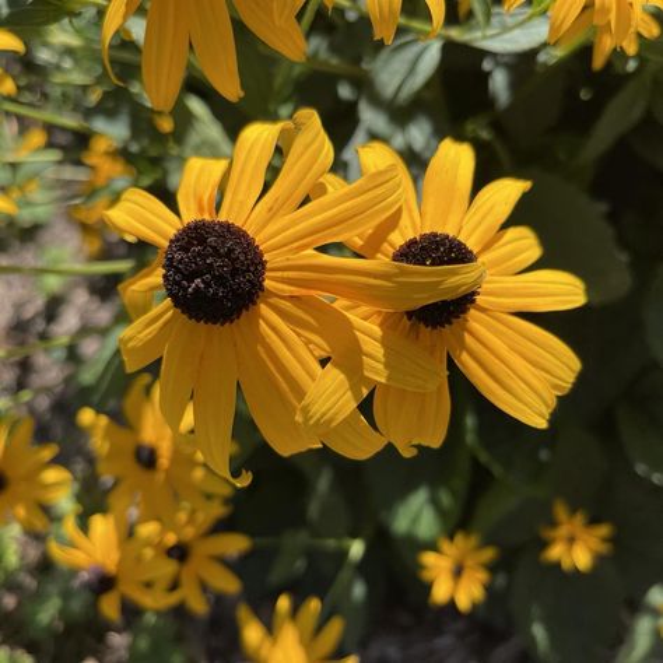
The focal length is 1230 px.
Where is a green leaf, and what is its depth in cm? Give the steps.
Location: (574, 235)
Endpoints: (525, 172), (623, 295)
Apparent size = √((623 - 525)² + (295 - 172)²) = 157 px
Physical size ≈ 3.5 cm
Depth = focal length · physical size / apparent size = 1230 · 3.5 / 157 = 27.4 cm
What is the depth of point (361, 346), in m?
0.193
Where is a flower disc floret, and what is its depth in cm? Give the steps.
Location: (213, 272)
Endpoints: (189, 223), (237, 319)
Apparent size = √((237 - 189)² + (319 - 223)²) = 107 px
Physical size ≈ 1.7 cm
Depth = focal length · physical size / apparent size = 1230 · 1.7 / 107 = 19.5 cm
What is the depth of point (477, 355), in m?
0.206
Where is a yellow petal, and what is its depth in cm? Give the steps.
Location: (371, 280)
Endpoints: (267, 274), (477, 286)
Apparent size = √((477 - 267)² + (286 - 274)²) = 210 px
Physical size ≈ 3.3 cm
Depth = focal length · physical size / apparent size = 1230 · 3.3 / 210 = 19.3 cm
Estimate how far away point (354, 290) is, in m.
0.193
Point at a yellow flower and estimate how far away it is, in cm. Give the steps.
Location: (269, 293)
Endpoints: (244, 130), (297, 452)
Apparent size = √((297 - 244)² + (452 - 130)²) = 326 px
Physical size ≈ 5.3 cm
Depth = focal length · physical size / apparent size = 1230 · 5.3 / 326 = 20.0 cm
